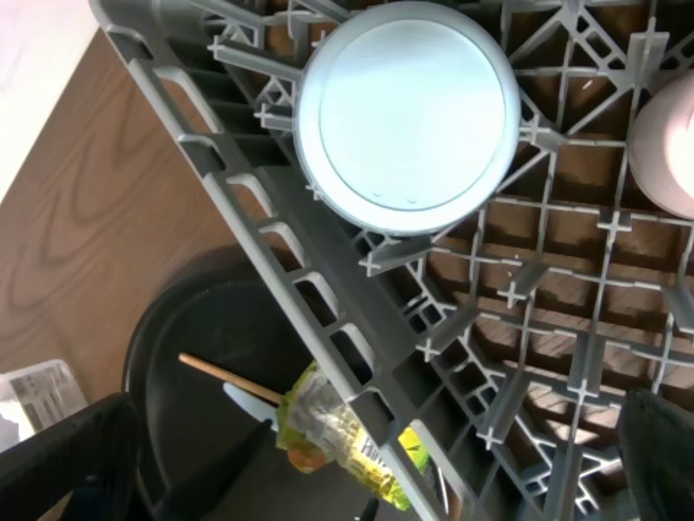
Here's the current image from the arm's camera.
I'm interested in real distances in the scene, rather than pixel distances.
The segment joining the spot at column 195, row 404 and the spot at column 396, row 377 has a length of 27 centimetres.
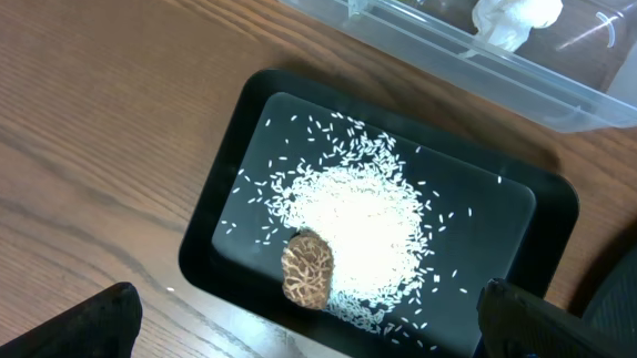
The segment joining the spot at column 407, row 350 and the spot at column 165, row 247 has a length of 23 centimetres.
